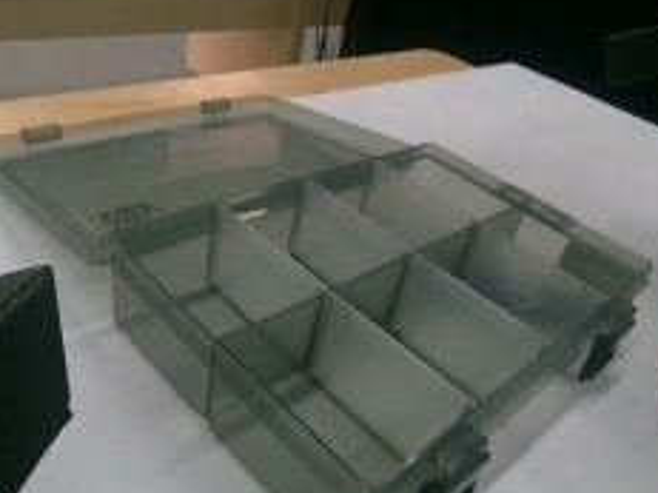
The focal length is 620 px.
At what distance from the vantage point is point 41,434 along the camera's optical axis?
8.1cm

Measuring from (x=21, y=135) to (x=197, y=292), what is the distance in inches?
5.76

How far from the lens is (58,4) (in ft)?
4.69

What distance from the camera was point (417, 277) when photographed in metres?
0.25

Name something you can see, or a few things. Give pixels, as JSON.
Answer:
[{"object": "translucent grey compartment box", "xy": [368, 320]}]

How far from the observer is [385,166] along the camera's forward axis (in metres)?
0.31

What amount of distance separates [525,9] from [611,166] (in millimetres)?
910

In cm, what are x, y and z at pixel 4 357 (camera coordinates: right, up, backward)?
(-3.9, -1.3, -7.2)

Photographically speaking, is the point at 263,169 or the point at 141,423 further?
the point at 263,169

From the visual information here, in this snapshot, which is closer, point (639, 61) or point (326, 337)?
point (326, 337)

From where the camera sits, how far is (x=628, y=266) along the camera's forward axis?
0.909ft

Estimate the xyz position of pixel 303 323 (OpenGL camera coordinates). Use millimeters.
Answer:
(-9, -27, -212)

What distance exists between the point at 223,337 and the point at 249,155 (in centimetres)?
19.4

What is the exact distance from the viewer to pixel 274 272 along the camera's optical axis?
9.12 inches

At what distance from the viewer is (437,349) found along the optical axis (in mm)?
250

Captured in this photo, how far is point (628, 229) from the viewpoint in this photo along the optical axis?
1.323 ft

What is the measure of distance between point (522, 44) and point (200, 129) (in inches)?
42.83

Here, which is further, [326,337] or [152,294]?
[326,337]
